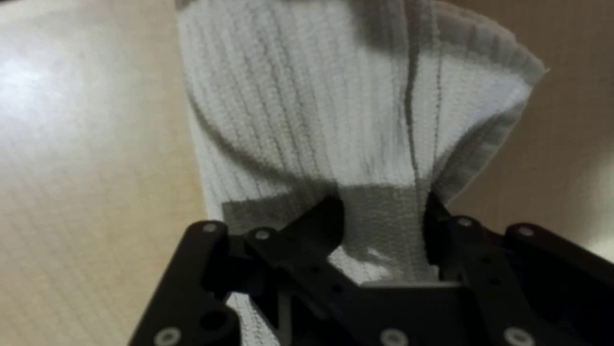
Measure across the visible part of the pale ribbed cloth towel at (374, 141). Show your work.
True span ≈ 12.2 cm
Edge pixels: (194, 141), (502, 141)
Span in pixels = 502 - 194 = 308 px
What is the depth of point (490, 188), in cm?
18.3
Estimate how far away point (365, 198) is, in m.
0.14
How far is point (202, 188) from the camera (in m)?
0.16
